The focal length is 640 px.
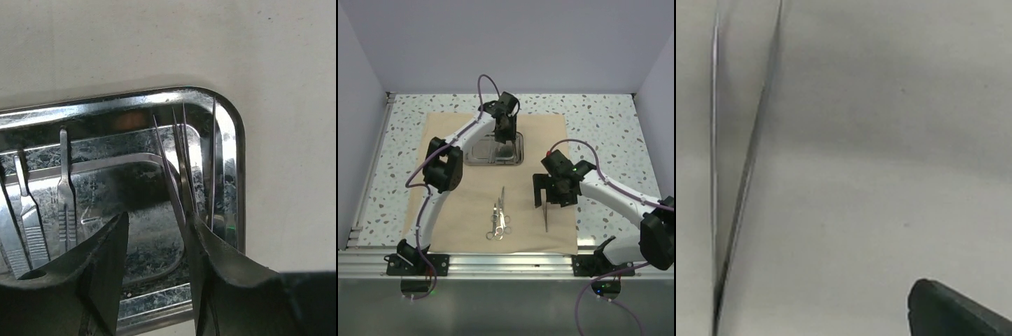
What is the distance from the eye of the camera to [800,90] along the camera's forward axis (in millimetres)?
178

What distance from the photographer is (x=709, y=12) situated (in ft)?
0.55

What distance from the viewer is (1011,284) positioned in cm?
21.3

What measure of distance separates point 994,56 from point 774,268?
0.09 m

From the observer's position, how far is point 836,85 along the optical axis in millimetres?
177

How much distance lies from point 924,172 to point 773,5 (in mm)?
64

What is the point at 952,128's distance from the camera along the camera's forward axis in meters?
0.18

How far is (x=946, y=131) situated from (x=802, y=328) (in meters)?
0.09

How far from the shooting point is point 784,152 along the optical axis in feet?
0.61

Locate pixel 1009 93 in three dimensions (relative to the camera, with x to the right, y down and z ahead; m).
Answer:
(0.042, -0.019, 0.179)

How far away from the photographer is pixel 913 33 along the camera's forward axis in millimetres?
170

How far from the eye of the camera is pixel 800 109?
0.18m

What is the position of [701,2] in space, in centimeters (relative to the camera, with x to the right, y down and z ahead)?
(-3.7, -4.3, 16.5)

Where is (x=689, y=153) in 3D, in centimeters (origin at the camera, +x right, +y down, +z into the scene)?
(-4.6, -0.4, 18.7)

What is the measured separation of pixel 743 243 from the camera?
0.671ft

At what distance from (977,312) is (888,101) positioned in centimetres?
7.3

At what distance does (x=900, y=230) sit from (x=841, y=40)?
0.06 meters

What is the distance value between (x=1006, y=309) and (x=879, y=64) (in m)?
0.10
